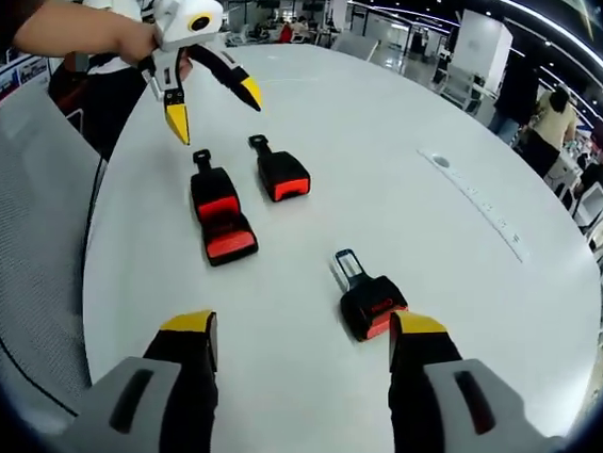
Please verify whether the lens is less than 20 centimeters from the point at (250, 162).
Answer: No
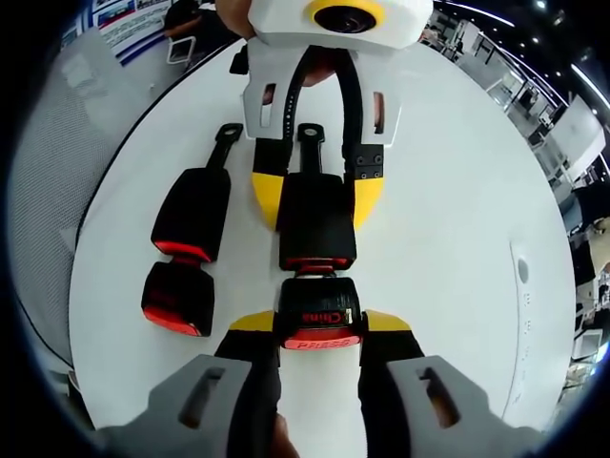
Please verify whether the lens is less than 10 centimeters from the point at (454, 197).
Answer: No
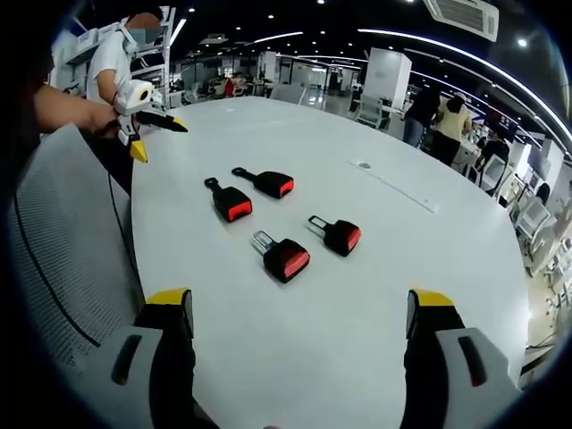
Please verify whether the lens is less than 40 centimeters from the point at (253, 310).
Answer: Yes
